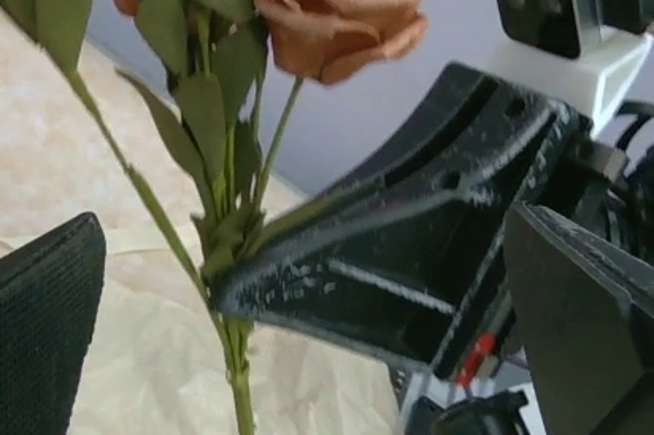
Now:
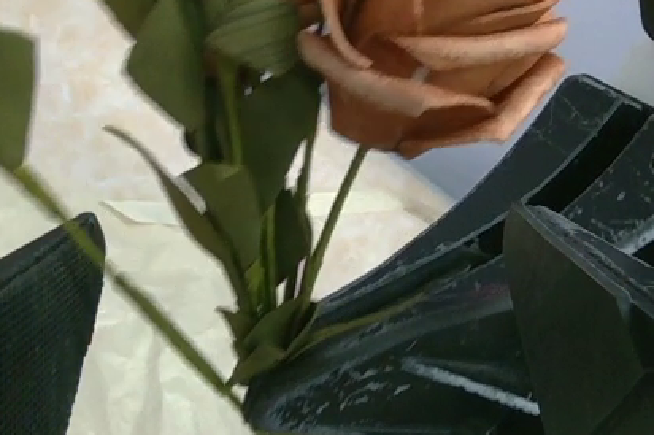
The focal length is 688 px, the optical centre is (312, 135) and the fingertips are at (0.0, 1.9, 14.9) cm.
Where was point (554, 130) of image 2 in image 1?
[440, 100]
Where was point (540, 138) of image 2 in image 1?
[430, 107]
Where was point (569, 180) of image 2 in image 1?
[450, 131]
